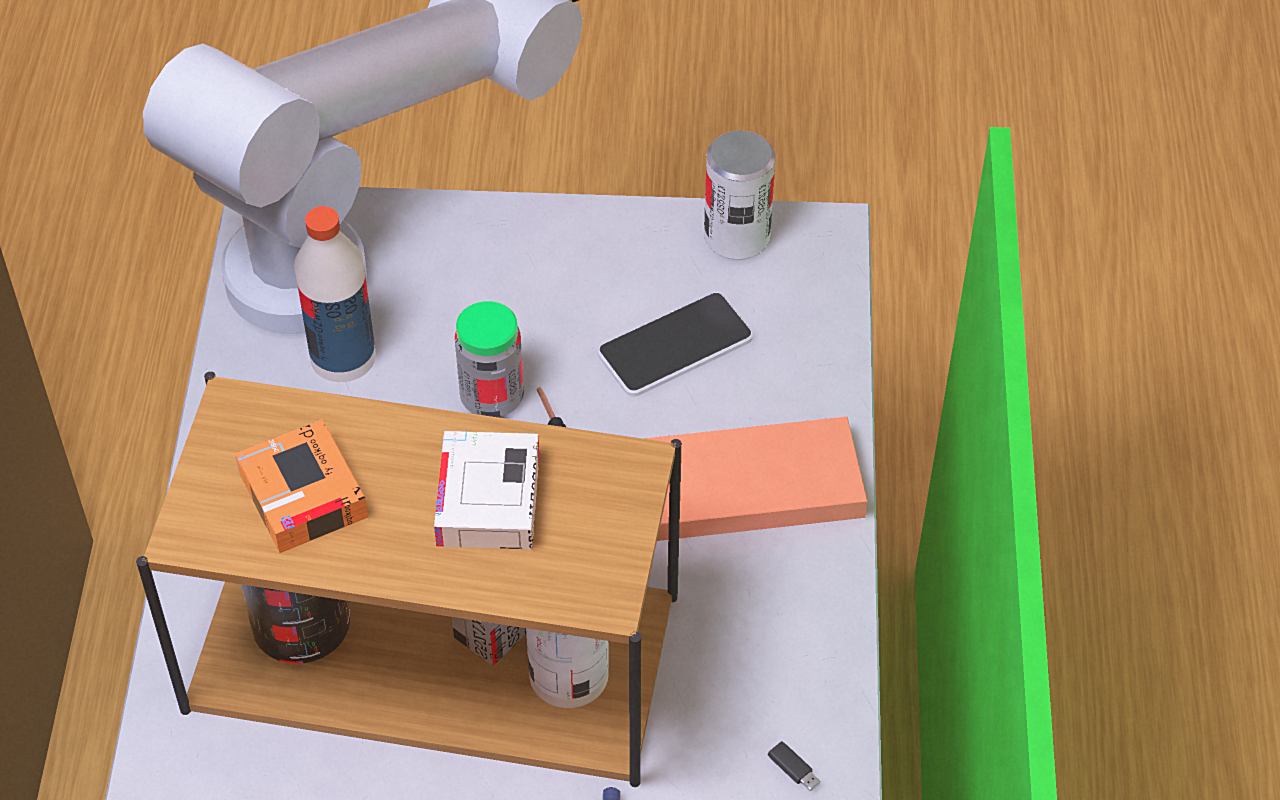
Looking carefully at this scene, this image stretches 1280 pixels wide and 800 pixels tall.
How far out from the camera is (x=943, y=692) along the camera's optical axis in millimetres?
2591

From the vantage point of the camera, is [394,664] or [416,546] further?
[394,664]

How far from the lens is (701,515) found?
2.16 meters

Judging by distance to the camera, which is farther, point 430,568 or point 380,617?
point 380,617

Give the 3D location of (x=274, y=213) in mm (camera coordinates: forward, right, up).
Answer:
(2189, -332, 169)

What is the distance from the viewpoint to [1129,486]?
10.014 feet

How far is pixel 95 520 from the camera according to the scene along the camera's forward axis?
3017mm

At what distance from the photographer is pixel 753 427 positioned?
2.22 meters

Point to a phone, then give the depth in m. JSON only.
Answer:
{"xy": [674, 344], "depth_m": 2.306}

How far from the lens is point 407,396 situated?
2.28 metres

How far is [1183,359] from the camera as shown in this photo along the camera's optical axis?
10.425 feet

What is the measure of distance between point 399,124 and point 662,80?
38.6 cm

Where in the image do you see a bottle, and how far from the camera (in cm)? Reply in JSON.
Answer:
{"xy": [334, 300], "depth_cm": 219.3}

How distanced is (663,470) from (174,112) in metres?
0.55

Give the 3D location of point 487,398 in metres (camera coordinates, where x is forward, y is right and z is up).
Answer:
(2.232, -0.141, 0.001)

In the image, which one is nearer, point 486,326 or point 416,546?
point 416,546

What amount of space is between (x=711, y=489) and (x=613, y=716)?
9.56 inches

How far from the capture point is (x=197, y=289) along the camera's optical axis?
127.84 inches

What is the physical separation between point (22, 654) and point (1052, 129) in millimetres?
1619
